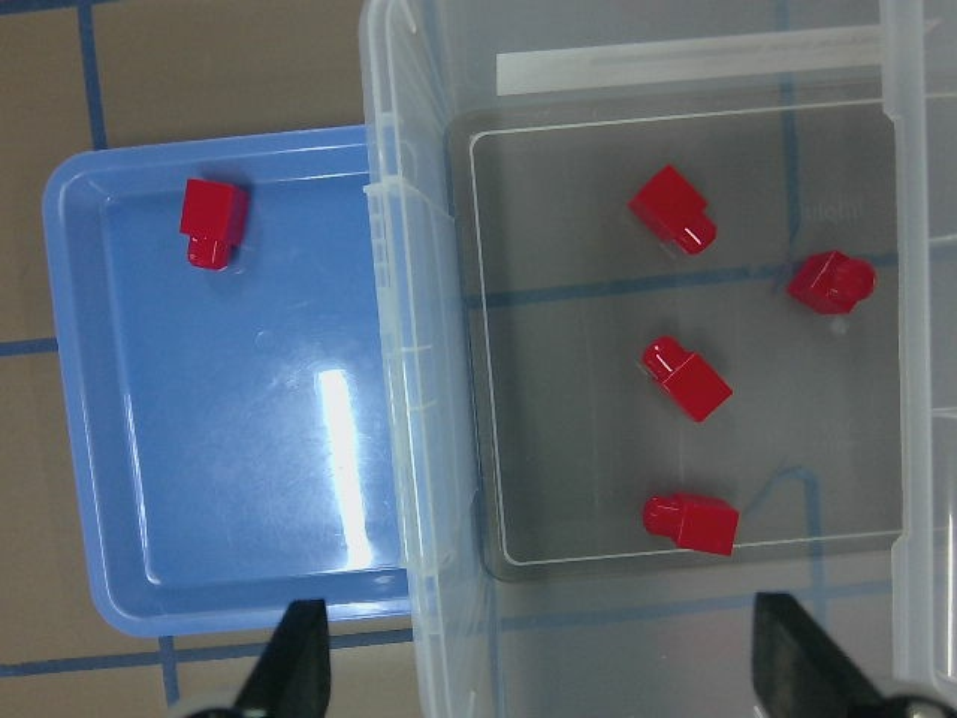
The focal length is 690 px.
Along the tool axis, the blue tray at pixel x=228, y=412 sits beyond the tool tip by 0.337 m.
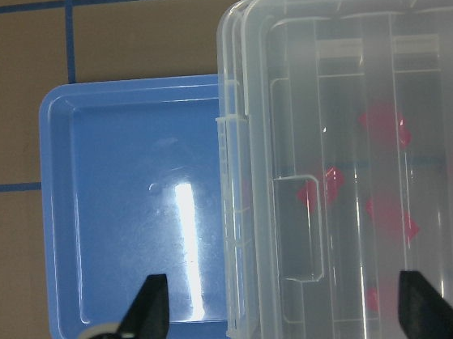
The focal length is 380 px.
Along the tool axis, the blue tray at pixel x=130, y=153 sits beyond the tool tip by 0.328 m.
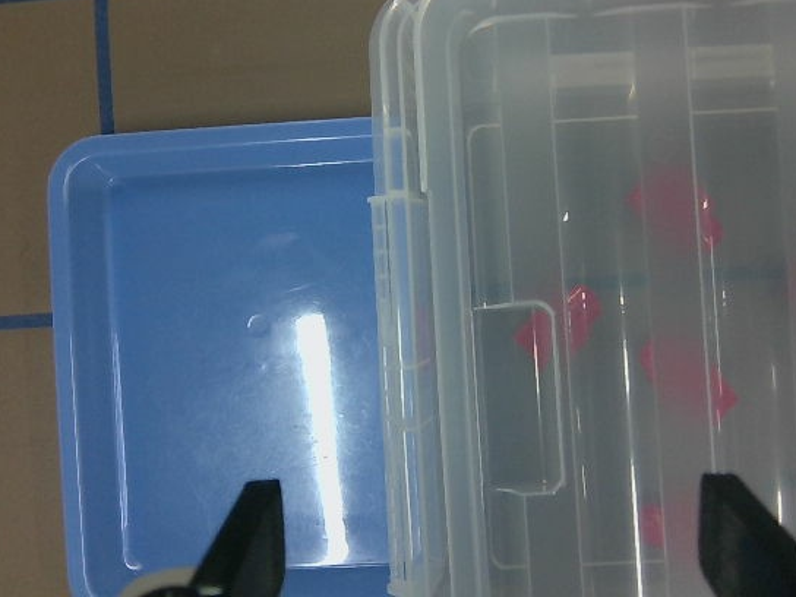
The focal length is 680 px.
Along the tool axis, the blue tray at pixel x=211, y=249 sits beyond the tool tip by 0.326 m.
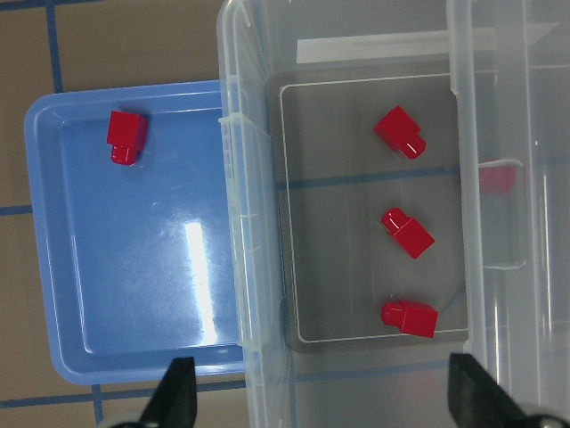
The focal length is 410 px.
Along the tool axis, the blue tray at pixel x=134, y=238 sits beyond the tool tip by 0.336 m.
